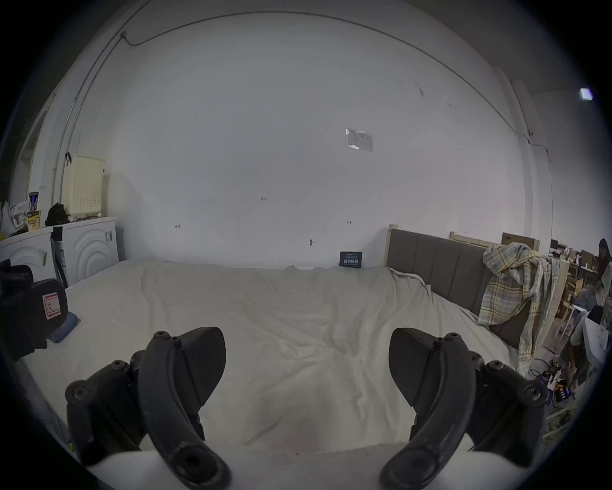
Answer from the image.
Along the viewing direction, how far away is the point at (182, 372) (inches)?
2.0 inches

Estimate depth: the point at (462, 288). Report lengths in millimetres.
571 millimetres

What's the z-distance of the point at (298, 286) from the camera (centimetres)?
87.8 centimetres

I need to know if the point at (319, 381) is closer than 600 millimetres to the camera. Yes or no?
Yes

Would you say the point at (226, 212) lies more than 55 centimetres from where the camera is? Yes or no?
Yes

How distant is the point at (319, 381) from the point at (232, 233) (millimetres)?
1057 millimetres

